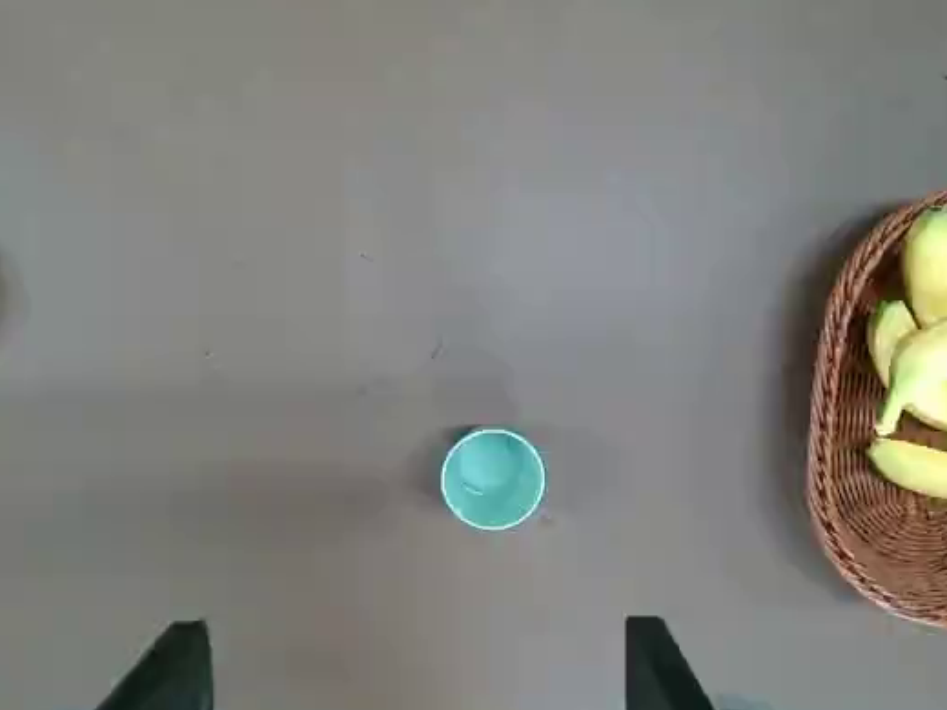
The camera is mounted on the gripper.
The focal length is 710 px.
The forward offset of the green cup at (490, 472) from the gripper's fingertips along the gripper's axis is 439 millimeters.
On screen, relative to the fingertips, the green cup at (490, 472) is higher.
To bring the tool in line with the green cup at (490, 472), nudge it right.
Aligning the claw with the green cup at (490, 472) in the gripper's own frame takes 30 millimeters to the right and 78 millimeters down.
